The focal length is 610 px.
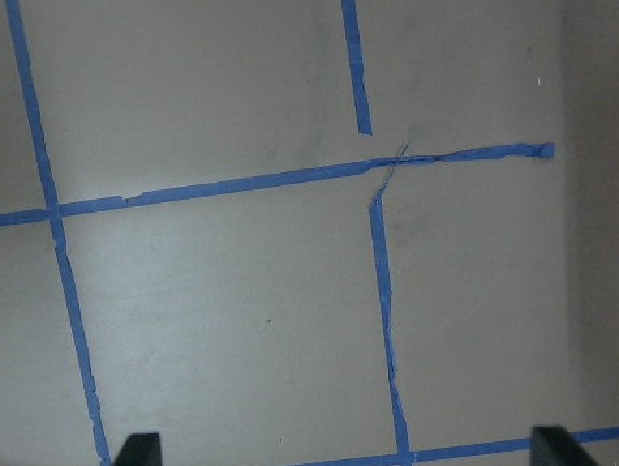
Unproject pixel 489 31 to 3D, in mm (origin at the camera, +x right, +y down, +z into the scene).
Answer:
(128, -143, 432)

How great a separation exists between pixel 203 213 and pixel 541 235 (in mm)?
255

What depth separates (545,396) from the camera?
48.2cm

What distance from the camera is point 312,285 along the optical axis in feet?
1.535

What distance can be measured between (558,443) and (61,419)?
453mm

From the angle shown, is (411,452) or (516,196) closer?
(516,196)

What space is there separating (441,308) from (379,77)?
0.594 feet

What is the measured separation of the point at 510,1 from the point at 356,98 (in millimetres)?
126

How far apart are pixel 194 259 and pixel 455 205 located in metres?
0.202

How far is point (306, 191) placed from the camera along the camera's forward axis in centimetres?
45.5

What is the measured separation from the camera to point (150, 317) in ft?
1.557

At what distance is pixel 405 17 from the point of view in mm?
430

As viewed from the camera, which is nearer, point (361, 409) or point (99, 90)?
point (99, 90)

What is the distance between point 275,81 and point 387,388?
0.829 ft

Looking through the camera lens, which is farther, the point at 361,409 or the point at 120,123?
the point at 361,409

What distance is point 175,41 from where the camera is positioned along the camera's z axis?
1.428 feet

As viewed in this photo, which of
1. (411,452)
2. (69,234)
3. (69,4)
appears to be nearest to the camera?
(69,4)

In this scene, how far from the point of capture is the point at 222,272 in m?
0.467

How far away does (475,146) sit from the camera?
447 mm

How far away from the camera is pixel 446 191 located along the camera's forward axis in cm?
45.3

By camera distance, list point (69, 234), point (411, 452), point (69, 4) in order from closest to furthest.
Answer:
point (69, 4), point (69, 234), point (411, 452)

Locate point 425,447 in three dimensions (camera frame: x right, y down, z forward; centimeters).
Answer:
(9.3, 17.2, 49.2)

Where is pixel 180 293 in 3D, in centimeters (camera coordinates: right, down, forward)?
(-10.1, 4.7, 47.1)
